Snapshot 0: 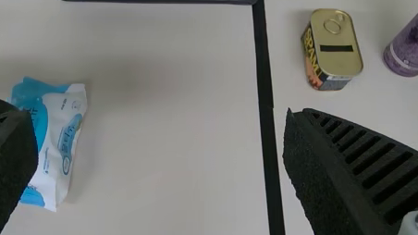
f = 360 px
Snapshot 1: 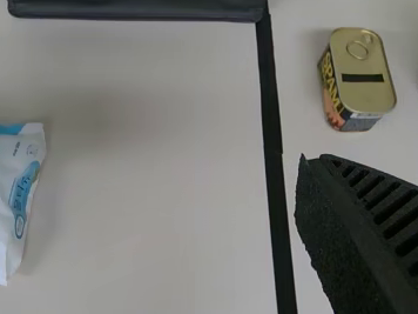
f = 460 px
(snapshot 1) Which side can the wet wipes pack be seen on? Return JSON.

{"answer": "left"}

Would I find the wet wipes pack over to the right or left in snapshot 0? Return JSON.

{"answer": "left"}

